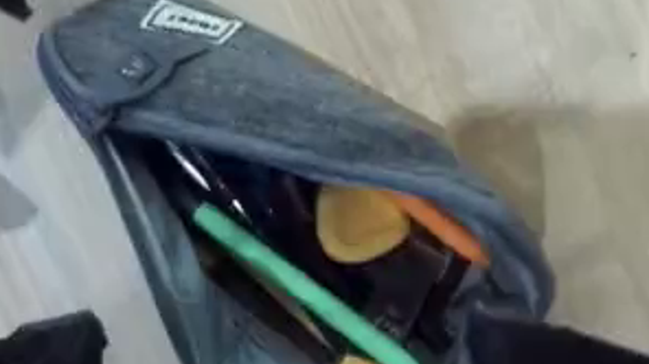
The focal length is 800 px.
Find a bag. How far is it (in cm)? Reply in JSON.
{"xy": [281, 222], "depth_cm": 33.8}
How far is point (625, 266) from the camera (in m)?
0.337
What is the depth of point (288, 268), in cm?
32.1
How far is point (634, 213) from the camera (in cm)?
33.2
